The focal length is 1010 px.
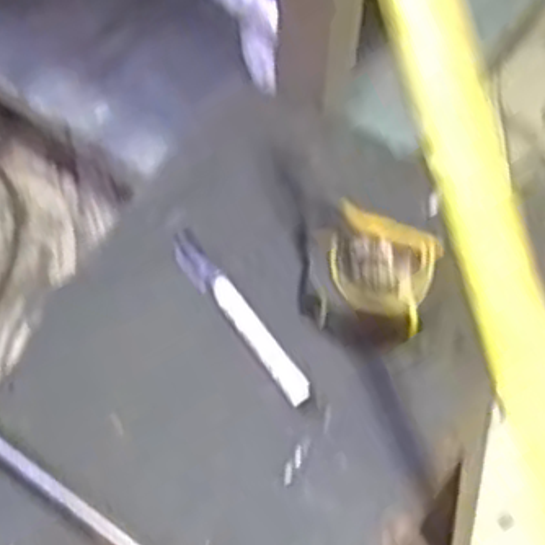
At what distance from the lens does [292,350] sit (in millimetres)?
589

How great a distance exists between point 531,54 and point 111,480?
2.670 ft

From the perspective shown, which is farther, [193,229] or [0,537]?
[193,229]

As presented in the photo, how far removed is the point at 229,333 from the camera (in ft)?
1.929

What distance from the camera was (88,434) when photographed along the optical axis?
57.1 centimetres

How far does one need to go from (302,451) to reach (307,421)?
17mm

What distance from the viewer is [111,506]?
1.824 ft

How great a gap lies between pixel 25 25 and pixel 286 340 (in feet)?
1.967

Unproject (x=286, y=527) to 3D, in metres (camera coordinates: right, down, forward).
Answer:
(0.007, 0.137, 0.538)

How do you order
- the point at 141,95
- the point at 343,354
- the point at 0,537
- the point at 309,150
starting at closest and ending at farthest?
1. the point at 0,537
2. the point at 343,354
3. the point at 309,150
4. the point at 141,95

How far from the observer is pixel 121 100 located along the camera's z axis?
1000 millimetres

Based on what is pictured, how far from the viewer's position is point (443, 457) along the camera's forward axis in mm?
546

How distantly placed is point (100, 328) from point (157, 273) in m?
0.047

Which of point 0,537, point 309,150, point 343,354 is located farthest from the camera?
point 309,150

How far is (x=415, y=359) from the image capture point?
1.883 ft

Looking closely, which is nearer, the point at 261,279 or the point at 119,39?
the point at 261,279

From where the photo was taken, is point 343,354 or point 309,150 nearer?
point 343,354

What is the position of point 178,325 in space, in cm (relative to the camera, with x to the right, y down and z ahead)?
(-5.5, 3.1, 59.0)

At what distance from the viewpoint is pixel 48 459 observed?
565mm

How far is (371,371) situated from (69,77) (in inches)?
22.59

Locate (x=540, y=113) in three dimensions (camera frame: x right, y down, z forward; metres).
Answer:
(0.302, -0.178, 1.158)

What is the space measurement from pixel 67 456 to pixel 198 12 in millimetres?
568

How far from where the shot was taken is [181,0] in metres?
1.020
